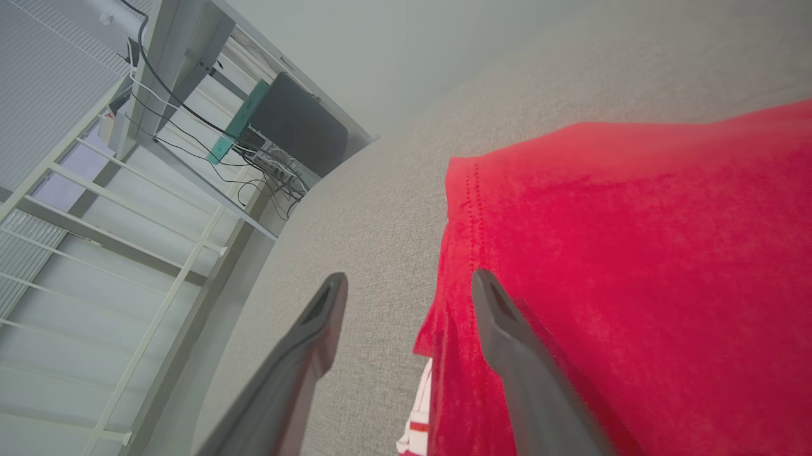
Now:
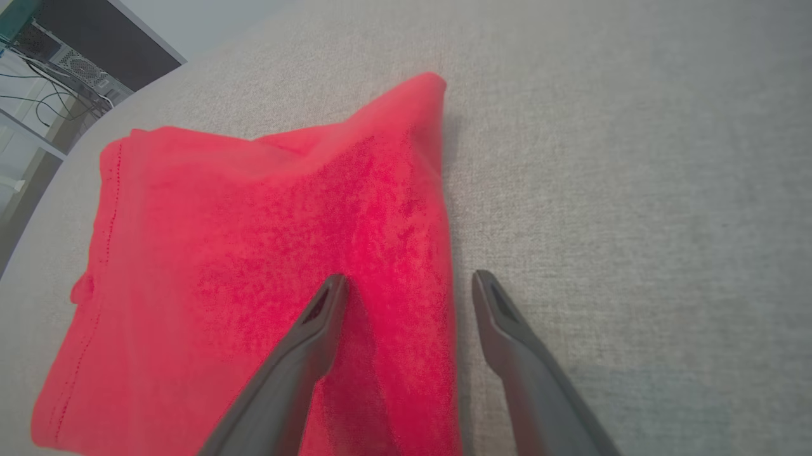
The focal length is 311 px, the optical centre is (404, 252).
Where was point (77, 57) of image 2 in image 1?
[275, 149]
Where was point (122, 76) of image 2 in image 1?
[304, 160]
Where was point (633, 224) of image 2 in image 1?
out of view
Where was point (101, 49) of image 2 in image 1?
[290, 140]
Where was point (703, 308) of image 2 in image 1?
out of view
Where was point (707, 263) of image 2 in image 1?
out of view
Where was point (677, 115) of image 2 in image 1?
out of view
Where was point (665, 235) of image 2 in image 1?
out of view
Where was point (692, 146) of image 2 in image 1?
out of view
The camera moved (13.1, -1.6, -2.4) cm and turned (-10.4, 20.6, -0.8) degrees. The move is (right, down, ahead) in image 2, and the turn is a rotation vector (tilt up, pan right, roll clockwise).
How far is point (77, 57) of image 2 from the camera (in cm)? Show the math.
Match in image 1: (275, 149)
Lens distortion: too large to triangulate
Depth by eye ≈ 97.0 cm
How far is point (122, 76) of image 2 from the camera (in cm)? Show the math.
Match in image 1: (304, 160)
Lens distortion: too large to triangulate
Depth by eye ≈ 111.1 cm
